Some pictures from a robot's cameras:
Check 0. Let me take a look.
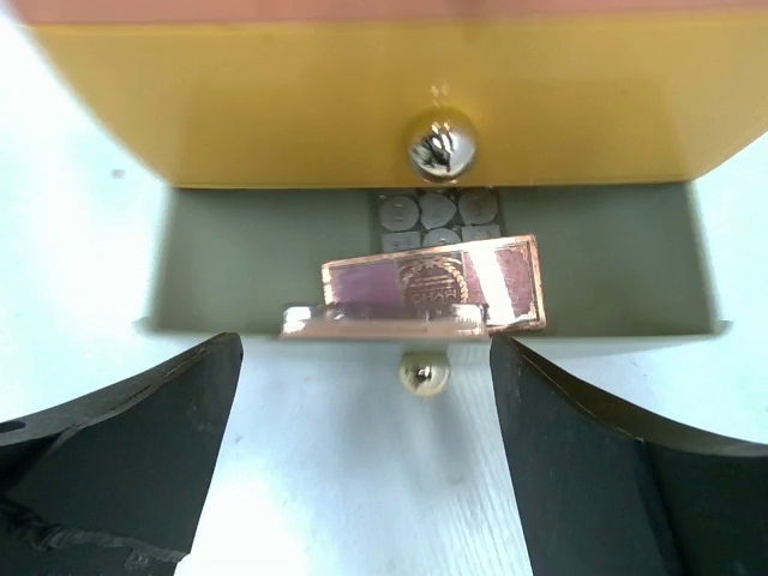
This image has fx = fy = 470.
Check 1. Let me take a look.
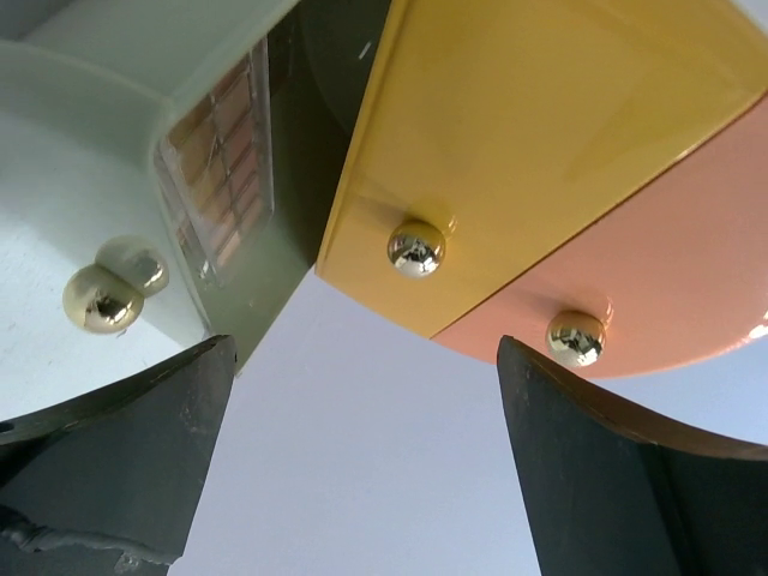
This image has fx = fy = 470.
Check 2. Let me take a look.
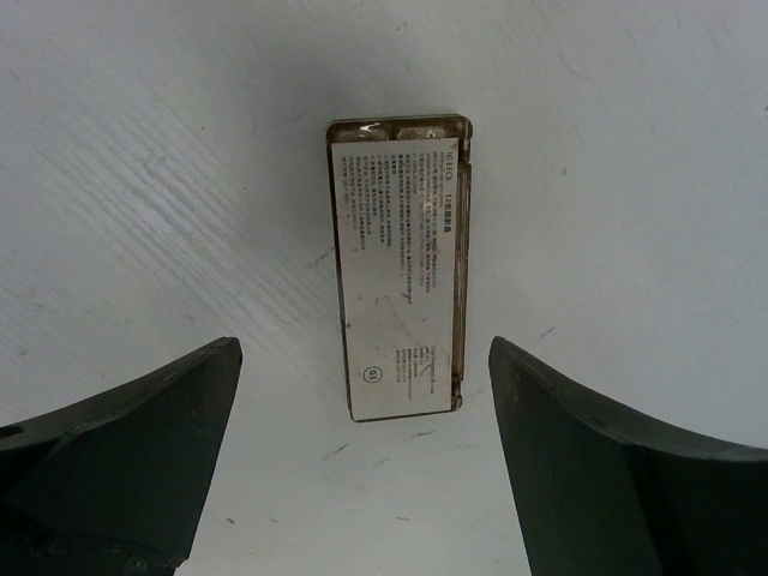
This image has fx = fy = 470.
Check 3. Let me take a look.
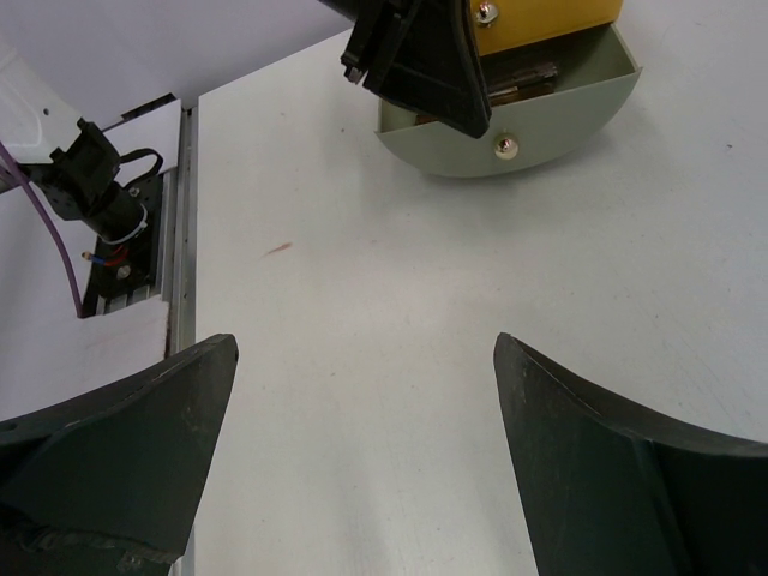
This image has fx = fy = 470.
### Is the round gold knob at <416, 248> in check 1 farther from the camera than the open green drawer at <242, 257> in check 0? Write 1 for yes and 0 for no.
0

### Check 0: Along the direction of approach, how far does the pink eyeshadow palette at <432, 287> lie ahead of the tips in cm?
5.6

